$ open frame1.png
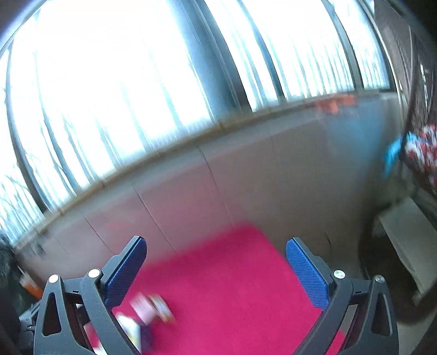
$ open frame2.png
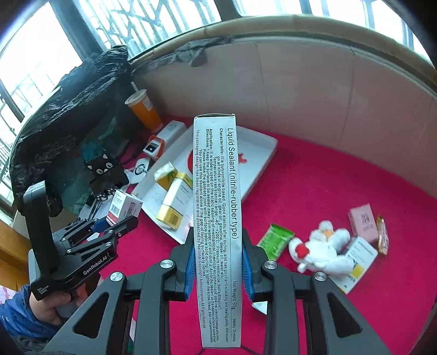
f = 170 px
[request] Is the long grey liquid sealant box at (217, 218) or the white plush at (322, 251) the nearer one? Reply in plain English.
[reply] The long grey liquid sealant box is nearer.
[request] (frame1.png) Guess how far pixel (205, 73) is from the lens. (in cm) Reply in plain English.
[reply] 52.8 centimetres, roughly.
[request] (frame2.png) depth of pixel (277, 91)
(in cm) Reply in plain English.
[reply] About 31.6 centimetres.
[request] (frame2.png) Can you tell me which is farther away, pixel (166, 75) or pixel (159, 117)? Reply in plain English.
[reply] That would be pixel (159, 117).
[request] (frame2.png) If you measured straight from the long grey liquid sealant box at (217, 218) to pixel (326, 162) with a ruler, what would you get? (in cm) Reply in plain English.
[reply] Looks like 35.5 centimetres.
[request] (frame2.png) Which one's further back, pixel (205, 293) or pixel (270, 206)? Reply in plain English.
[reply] It's pixel (270, 206).
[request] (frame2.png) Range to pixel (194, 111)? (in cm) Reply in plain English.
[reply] About 53.2 centimetres from the camera.
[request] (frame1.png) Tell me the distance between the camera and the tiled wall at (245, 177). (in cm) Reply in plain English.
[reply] Estimated at 50.5 centimetres.
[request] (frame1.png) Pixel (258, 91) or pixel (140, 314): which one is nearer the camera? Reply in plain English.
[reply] Pixel (140, 314), by the look of it.
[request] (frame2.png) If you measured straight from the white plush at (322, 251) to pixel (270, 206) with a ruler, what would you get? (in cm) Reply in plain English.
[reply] 14.8 centimetres or so.
